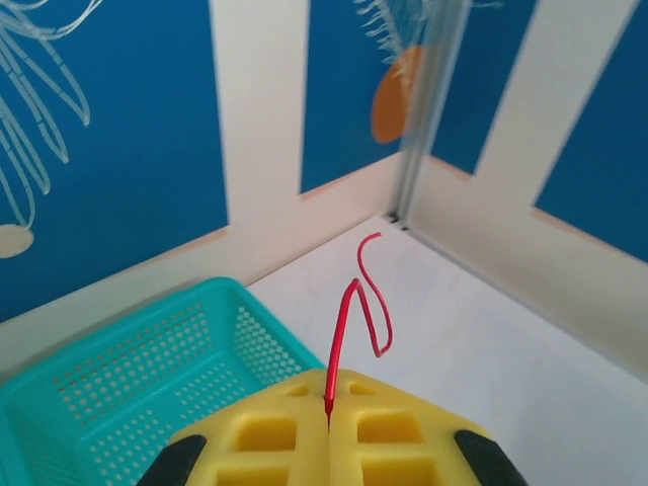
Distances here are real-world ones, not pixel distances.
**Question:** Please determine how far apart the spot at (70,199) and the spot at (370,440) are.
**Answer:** 40 centimetres

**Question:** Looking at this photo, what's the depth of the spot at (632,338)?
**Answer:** 61 centimetres

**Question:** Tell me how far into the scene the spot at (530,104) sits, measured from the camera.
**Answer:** 59 centimetres

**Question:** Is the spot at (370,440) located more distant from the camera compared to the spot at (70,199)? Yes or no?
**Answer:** No

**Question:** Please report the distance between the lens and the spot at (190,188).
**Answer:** 47 centimetres

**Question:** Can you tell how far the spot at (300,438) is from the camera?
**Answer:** 6 centimetres

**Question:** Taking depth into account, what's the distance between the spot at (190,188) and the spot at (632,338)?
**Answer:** 68 centimetres

